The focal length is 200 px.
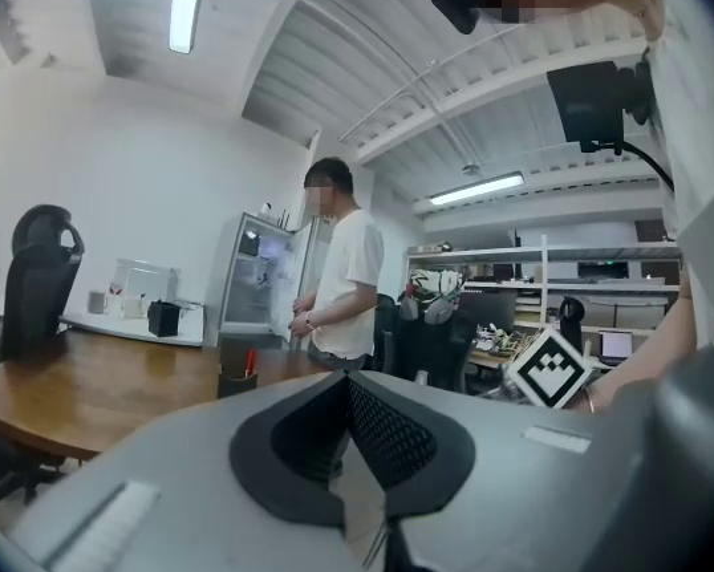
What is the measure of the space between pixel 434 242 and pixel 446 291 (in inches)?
136.86

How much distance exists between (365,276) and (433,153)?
8.138ft

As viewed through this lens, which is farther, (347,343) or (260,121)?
(260,121)

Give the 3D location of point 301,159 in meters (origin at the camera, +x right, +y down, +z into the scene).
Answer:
(-0.654, -1.514, 2.096)

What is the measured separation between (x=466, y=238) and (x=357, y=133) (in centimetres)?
284.1

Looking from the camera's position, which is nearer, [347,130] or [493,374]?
[347,130]

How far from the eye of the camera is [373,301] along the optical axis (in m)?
0.793

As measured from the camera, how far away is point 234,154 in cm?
157.2

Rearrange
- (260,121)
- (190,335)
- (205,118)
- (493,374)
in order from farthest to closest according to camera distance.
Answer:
1. (493,374)
2. (260,121)
3. (205,118)
4. (190,335)

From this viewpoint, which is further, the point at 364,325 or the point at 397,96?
the point at 397,96

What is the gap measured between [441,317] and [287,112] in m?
2.619

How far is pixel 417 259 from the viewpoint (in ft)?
10.804

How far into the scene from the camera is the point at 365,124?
1.946m

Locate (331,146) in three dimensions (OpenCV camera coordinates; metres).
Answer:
(-0.308, -1.714, 2.132)

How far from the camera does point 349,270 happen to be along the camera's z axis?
754mm

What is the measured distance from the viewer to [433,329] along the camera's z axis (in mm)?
1095

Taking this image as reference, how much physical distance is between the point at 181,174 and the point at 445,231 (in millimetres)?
4050

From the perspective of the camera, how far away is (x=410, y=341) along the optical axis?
1194mm

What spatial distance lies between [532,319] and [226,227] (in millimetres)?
3258

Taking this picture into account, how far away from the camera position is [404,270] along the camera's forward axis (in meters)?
3.378

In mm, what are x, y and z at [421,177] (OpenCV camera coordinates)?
(1022, -1698, 2825)

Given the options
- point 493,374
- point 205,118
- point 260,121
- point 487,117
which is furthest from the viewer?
point 493,374

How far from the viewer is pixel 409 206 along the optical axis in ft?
11.670
